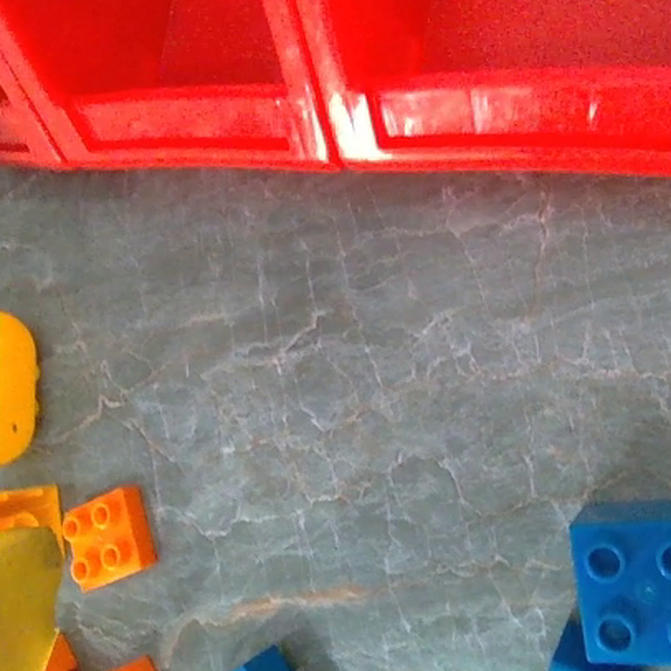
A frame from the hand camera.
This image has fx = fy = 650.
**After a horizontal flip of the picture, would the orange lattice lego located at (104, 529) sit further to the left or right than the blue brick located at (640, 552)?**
right

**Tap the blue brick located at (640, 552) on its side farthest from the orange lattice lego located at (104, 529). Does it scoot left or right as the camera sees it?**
left

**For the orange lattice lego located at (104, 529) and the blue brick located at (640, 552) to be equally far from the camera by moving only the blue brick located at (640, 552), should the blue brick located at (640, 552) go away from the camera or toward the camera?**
away from the camera

